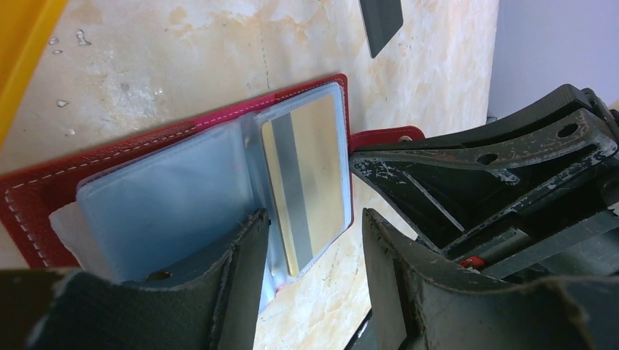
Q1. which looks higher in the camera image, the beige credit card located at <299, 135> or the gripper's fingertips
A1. The beige credit card located at <299, 135>

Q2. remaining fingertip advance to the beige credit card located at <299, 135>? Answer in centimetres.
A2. 3.1 centimetres

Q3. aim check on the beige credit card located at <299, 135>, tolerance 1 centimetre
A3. No

